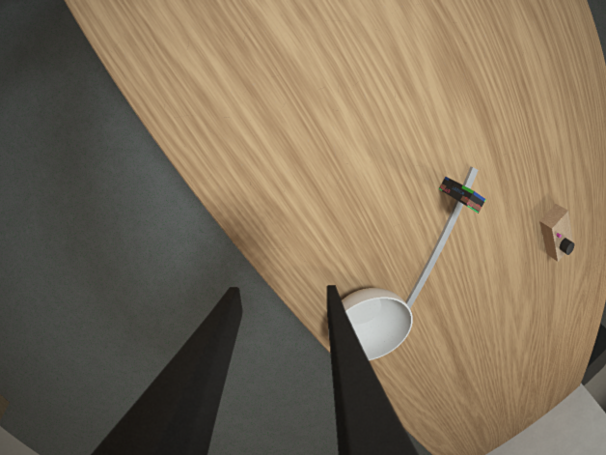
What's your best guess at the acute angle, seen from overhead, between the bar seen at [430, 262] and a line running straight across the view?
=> 72 deg.
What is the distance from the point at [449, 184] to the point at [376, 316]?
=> 18.8 centimetres.
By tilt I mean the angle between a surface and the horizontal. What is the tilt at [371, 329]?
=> 42 deg.
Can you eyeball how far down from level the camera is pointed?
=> 65 deg.
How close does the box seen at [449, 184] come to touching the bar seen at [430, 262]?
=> 0.9 centimetres.
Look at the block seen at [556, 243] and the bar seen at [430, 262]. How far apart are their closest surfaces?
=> 16.3 centimetres.
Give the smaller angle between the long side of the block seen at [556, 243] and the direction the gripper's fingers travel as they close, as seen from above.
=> 53 deg.
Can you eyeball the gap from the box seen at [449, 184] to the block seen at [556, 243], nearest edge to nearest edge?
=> 18.1 centimetres.
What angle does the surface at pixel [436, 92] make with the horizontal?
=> 0 deg.
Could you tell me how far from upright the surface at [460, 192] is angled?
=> 0 deg.
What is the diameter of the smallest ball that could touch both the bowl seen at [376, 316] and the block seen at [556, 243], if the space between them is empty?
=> 24.7 centimetres.
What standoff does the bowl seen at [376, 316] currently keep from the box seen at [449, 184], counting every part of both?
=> 12.2 centimetres.
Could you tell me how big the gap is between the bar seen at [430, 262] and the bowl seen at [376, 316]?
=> 1.8 centimetres.
